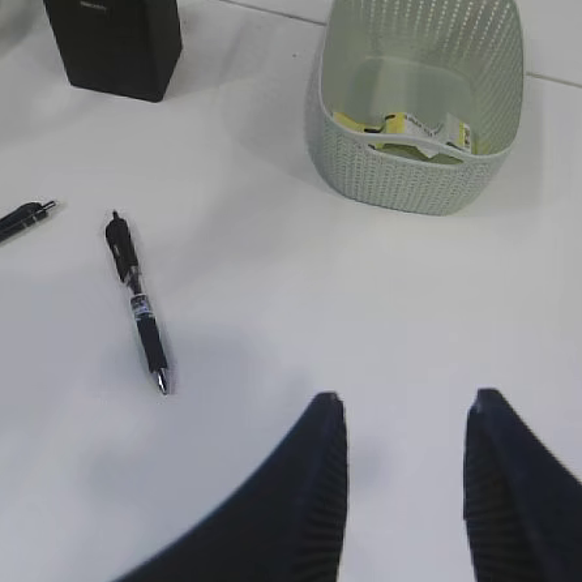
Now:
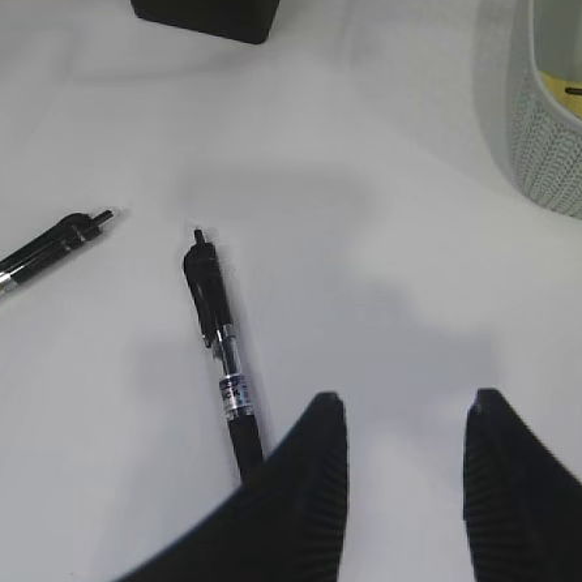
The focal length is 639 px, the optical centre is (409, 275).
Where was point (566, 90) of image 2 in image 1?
[365, 130]
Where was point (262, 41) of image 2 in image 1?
[159, 100]
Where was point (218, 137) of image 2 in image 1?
[128, 159]
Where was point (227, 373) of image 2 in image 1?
[136, 294]
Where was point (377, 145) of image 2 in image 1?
[239, 163]
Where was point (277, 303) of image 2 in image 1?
[170, 257]
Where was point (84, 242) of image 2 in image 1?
[35, 221]
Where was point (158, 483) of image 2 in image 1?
[88, 364]
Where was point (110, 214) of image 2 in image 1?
[53, 204]
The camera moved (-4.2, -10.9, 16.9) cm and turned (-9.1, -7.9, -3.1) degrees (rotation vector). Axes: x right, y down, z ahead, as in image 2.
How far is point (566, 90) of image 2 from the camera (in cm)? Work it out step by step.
Same point in image 1: (365, 130)
Lens distortion: small
With the camera's turn undone = (365, 130) rotated by (9.1, 7.9, 3.1) degrees = (465, 18)
Disparity in x = 465 - 566 = -101 px
Pixels from centre = 465 - 409 = 56 px
Depth = (focal length * move right - pixels from centre * move ahead) / disparity = (639 * (-4.2) - 56 * 16.9) / (-101) = (-2683.8 - 946.4) / (-101) = -3630.2 / (-101) = 35.9 cm
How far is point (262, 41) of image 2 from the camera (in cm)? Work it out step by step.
Same point in image 1: (159, 100)
Lens distortion: small
With the camera's turn undone = (159, 100) rotated by (9.1, 7.9, 3.1) degrees = (257, -16)
Disparity in y = -16 - 41 = -57 px
Pixels from centre = -16 - 275 = -291 px
Depth = (focal length * move down - pixels from centre * move ahead) / disparity = (639 * (-10.9) - (-291) * 16.9) / (-57) = (-6965.1 - (-4917.9)) / (-57) = -2047.2 / (-57) = 35.9 cm
